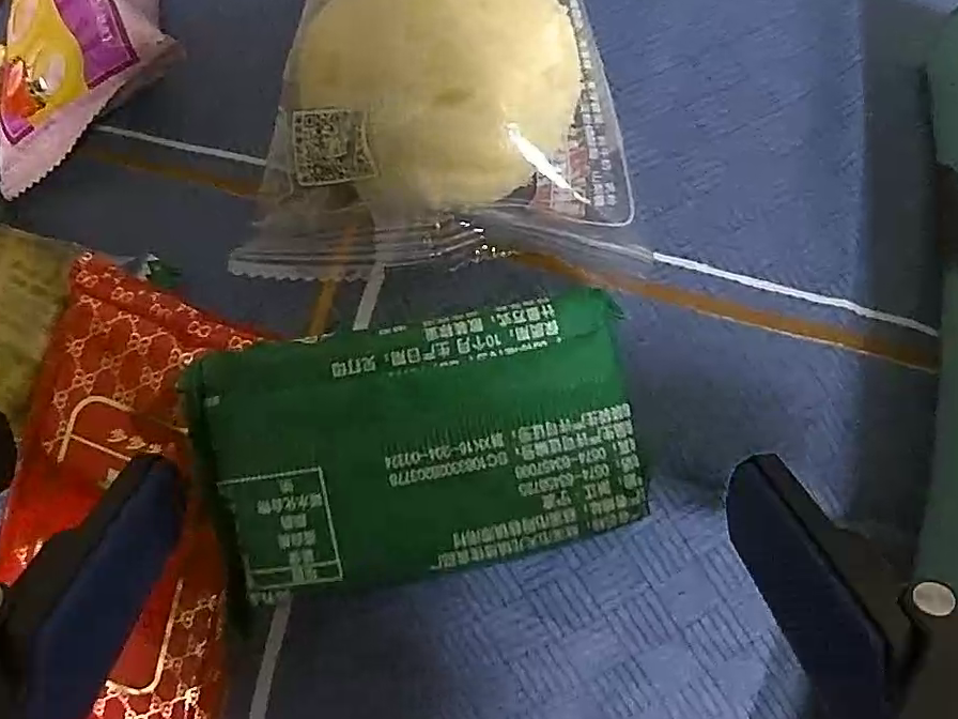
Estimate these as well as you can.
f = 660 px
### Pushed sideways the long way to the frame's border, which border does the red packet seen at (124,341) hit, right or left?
Right

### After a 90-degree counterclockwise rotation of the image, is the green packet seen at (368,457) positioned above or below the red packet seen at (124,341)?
Above

